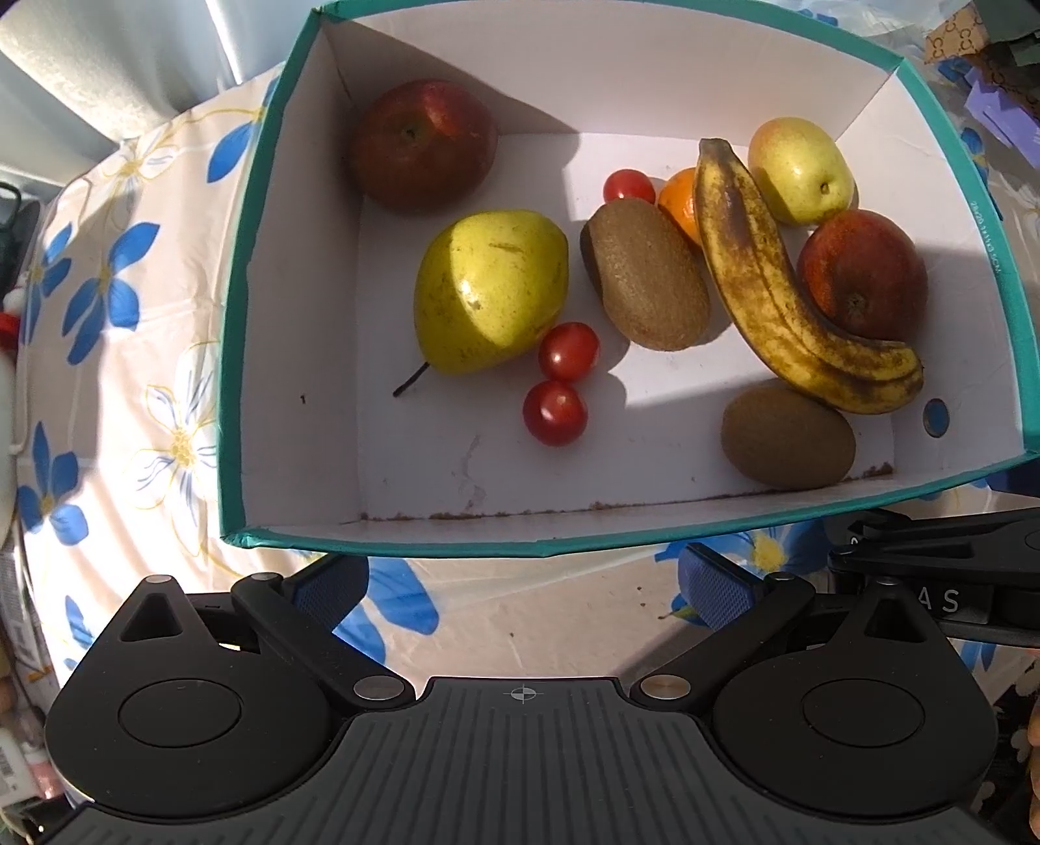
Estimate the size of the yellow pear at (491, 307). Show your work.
Physical size ~ 5.9 cm
Opposite edges: (488, 211), (493, 365)
Size in the image = sqrt((493 - 488)**2 + (365 - 211)**2) = 154 px
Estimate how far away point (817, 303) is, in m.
0.19
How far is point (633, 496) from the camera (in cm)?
20.9
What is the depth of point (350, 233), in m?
0.21
